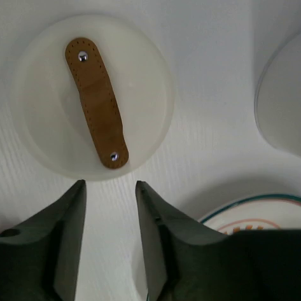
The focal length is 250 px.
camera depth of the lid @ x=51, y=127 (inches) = 6.9
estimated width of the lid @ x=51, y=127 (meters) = 0.115
